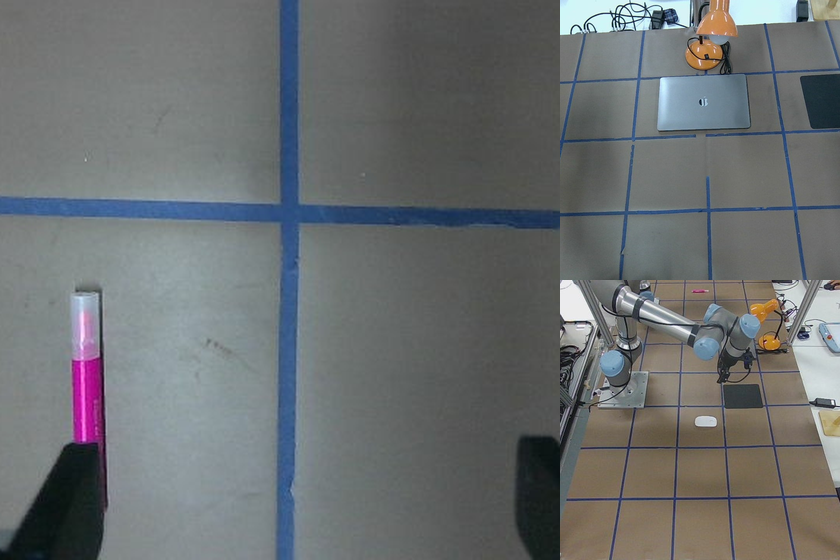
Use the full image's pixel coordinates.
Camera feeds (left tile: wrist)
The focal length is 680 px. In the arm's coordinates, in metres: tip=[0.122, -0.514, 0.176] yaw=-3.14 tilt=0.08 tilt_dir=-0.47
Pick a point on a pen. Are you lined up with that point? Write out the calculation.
Pen: pixel (85, 392)
Going straight down, the gripper lands at: (301, 296)
Offset right in the picture ≈ -0.114 m
Offset up in the picture ≈ -0.052 m
Picture right, in the arm's axes = (cos(yaw), sin(yaw)) = (cos(-3.14), sin(-3.14)) = (-1.000, -0.002)
Picture up, in the arm's axes = (-sin(yaw), cos(yaw)) = (0.002, -1.000)
Move = offset right × picture right + offset up × picture up = -0.114 × (-1.000, -0.002) + (-0.052) × (0.002, -1.000) = (0.114, 0.052) m
New position = tip + move = (0.122, -0.514) + (0.114, 0.052) = (0.236, -0.462) m
Distance to move = √(0.114² + 0.052²) = 0.125 m
Lined up (within 0.02 m)? 0.125 ≥ 0.02, so no
